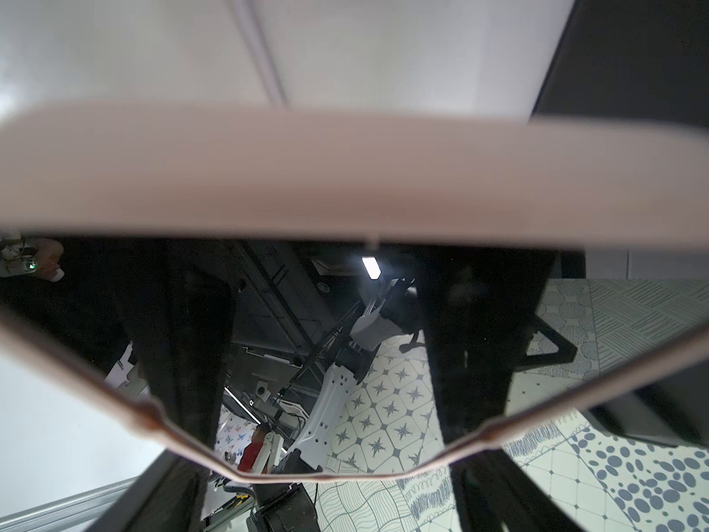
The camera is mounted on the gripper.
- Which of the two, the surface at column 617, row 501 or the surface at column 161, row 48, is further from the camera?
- The surface at column 617, row 501
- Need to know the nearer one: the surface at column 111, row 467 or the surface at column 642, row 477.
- The surface at column 111, row 467
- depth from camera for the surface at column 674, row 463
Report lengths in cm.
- 56.8 cm
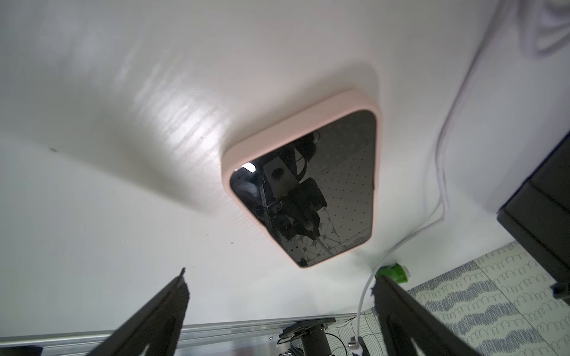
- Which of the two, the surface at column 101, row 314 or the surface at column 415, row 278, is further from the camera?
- The surface at column 415, row 278
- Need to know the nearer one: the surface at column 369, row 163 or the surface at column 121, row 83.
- The surface at column 121, row 83
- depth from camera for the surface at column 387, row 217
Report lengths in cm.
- 18.1 cm
